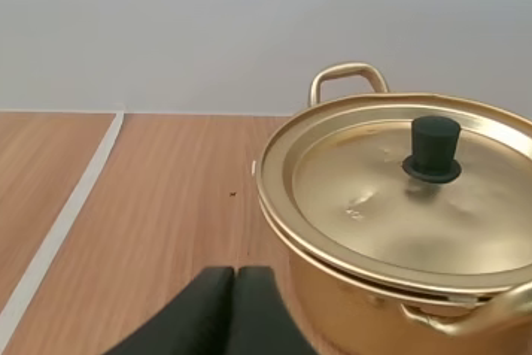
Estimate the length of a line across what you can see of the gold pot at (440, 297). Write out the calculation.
Actual span ≈ 19.0 cm
Opposite edges: (343, 64), (516, 353)
Apparent span = √((516 - 343)² + (353 - 64)²) = 337 px
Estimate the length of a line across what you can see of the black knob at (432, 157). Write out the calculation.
Actual span ≈ 3.3 cm
Opposite edges: (432, 115), (432, 184)
Apparent span = 184 - 115 = 69 px
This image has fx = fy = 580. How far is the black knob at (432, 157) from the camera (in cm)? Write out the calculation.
Distance from the camera = focal length × actual span / apparent span = 580 × 3.3 / 69 = 27.7 cm
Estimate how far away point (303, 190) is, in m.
0.285
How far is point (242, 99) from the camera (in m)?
0.496
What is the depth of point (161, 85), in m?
0.491
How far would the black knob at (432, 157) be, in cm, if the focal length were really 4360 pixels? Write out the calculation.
Distance from the camera = focal length × actual span / apparent span = 4360 × 3.3 / 69 = 208.5 cm
